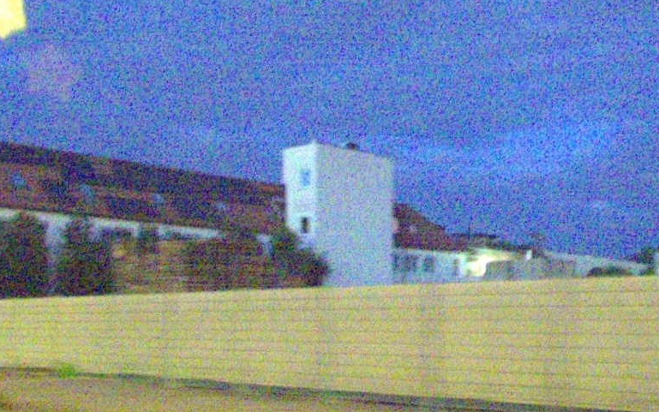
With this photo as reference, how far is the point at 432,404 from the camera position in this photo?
46.0ft

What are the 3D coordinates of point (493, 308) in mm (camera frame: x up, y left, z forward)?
(-1576, -2609, 13335)

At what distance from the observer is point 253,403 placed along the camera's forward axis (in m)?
15.9

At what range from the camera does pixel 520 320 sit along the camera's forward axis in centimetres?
1293

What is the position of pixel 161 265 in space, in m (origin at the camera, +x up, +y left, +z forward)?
(-2.26, 6.30, 32.98)

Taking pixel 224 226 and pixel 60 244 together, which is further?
pixel 224 226

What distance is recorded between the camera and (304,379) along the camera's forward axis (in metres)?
16.2

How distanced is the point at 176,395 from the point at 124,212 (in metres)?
37.9

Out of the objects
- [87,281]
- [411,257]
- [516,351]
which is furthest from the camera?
[411,257]

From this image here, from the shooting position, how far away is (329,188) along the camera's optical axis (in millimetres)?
62750

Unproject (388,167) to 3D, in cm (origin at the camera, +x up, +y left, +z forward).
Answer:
(290, -470, 6742)

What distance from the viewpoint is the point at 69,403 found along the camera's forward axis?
1657 cm

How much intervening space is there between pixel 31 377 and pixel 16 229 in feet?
83.6

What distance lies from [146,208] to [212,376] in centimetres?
3954

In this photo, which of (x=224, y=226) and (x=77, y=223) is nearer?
(x=77, y=223)

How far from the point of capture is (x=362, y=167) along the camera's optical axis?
65.3 metres

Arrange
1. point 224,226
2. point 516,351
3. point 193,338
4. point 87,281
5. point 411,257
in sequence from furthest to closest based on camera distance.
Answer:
point 411,257 → point 224,226 → point 87,281 → point 193,338 → point 516,351

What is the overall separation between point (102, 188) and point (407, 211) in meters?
31.6

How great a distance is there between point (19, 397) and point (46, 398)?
0.77 m

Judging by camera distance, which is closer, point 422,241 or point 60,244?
point 60,244

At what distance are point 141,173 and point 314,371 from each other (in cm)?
4579

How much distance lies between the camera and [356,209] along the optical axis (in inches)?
2537

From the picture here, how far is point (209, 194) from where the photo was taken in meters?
62.4
